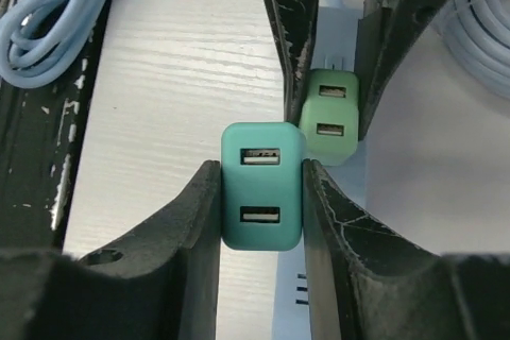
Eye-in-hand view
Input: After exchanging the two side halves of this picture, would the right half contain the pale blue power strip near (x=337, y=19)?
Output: no
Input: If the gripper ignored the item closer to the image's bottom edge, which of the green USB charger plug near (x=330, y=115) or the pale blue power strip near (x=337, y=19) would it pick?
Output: the pale blue power strip
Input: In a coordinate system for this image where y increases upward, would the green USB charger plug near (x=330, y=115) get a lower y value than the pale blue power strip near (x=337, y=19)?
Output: yes
